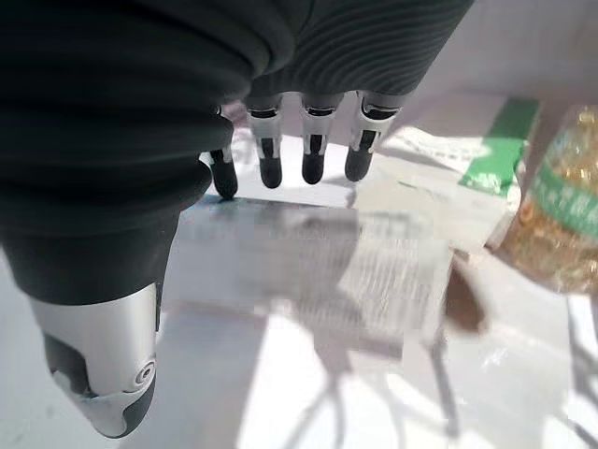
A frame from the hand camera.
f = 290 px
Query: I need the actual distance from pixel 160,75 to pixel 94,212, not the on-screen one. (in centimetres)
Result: Just about 2.5 centimetres.
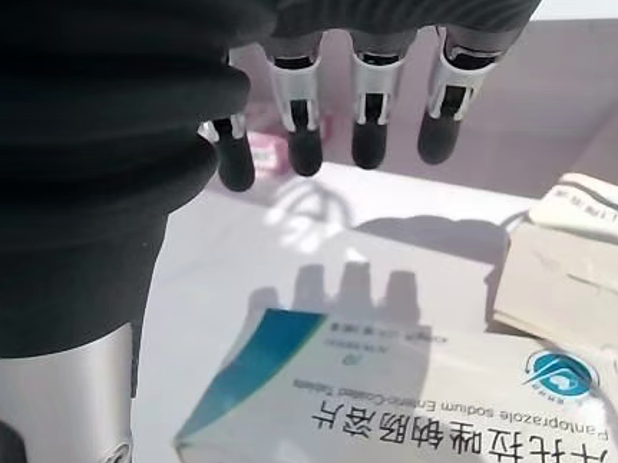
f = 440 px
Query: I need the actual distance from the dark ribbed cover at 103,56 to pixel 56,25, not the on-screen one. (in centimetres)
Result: Just about 0.5 centimetres.
